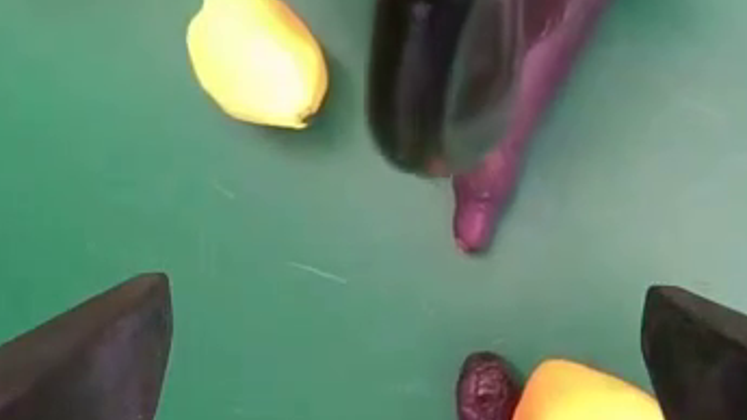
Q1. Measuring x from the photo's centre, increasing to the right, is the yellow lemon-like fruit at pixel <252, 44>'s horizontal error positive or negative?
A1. negative

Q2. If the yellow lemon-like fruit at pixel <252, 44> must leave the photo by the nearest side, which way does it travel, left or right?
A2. left

